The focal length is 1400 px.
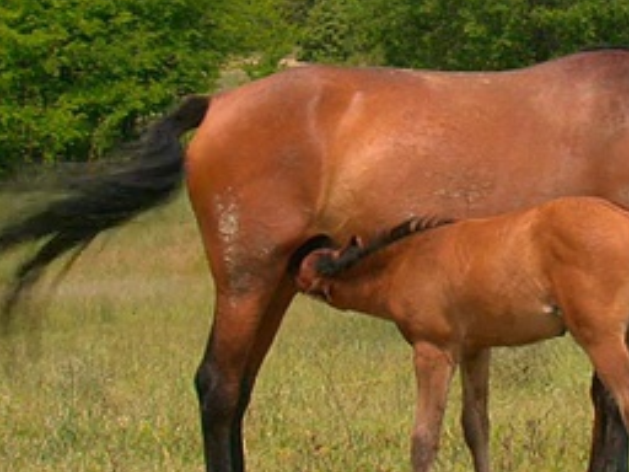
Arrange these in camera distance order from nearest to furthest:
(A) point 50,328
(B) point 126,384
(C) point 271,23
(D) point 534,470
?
1. (D) point 534,470
2. (B) point 126,384
3. (A) point 50,328
4. (C) point 271,23

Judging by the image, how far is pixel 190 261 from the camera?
2516cm

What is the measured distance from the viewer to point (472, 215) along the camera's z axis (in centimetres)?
630

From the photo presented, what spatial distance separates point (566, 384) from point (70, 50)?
99.0 feet

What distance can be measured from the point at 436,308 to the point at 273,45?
4183cm

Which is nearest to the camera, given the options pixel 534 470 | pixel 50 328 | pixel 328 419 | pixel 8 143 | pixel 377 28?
pixel 534 470

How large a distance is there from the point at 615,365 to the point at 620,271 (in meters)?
0.38

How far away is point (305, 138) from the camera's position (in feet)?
21.1

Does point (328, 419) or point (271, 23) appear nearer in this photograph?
point (328, 419)

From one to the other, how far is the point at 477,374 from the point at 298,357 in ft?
22.6

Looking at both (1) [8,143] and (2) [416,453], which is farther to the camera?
(1) [8,143]

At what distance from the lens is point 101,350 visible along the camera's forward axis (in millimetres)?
14002

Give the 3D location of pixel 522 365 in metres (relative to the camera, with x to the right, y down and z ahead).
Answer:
(1.69, 1.06, 11.33)

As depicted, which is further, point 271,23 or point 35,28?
point 271,23

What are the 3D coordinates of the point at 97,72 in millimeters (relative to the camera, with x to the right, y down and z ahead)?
(-6008, -4570, 39969)

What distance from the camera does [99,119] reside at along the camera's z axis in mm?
40034

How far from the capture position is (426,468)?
594 cm

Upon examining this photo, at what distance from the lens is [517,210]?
6.24 metres

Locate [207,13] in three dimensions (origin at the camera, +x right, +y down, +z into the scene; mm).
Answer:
(-3320, -6978, 44433)

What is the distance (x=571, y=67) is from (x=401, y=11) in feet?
178

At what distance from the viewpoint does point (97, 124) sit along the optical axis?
3995 cm

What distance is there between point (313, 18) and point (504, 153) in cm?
7118

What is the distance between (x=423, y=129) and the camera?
20.8 ft
